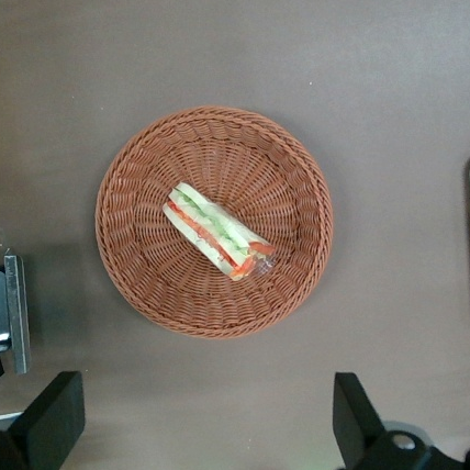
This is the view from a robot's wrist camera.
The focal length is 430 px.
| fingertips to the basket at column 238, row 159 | 0.413m |
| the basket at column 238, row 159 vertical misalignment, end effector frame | up 0.093m |
